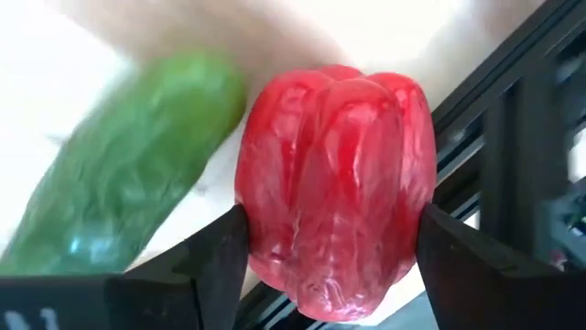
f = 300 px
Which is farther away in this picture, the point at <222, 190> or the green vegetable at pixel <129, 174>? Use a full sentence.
In this photo, of the point at <222, 190> and the green vegetable at pixel <129, 174>, the more distant one is the point at <222, 190>.
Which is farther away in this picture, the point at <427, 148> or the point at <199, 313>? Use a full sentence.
In this photo, of the point at <427, 148> and the point at <199, 313>, the more distant one is the point at <427, 148>.
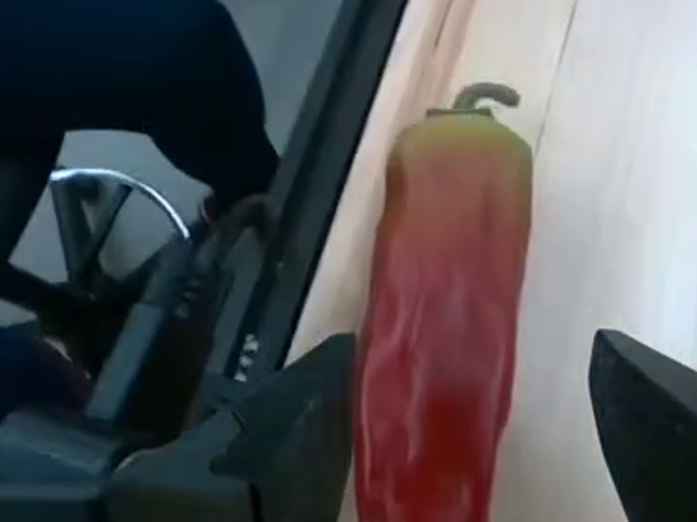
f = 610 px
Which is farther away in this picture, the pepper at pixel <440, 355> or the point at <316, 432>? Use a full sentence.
In this photo, of the pepper at pixel <440, 355> and the point at <316, 432>, the more distant one is the pepper at pixel <440, 355>.
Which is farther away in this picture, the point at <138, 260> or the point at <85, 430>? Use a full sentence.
In this photo, of the point at <138, 260> and the point at <85, 430>, the more distant one is the point at <138, 260>.
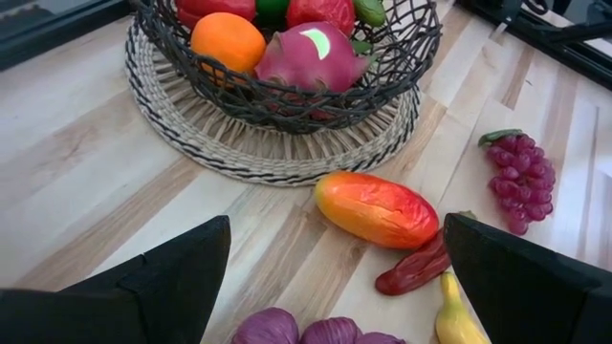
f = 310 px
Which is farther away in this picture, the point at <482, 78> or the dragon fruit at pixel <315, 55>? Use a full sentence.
In this photo, of the point at <482, 78> and the dragon fruit at pixel <315, 55>, the more distant one is the point at <482, 78>.
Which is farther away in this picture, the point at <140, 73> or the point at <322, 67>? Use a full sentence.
In this photo, of the point at <140, 73> and the point at <322, 67>, the more distant one is the point at <140, 73>.
